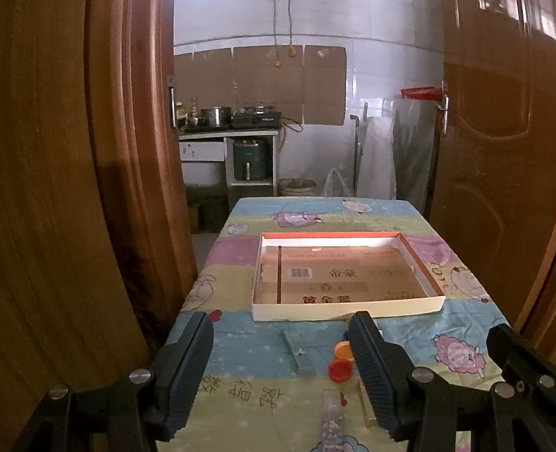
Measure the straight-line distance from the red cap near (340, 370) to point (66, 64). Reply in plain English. I get 44 cm.
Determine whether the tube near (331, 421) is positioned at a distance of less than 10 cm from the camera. No
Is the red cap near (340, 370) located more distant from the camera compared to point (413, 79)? No
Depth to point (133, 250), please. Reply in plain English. It's about 37 cm away.
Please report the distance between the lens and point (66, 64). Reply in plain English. 19 cm, roughly.
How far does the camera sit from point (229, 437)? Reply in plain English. Somewhere near 24 cm.
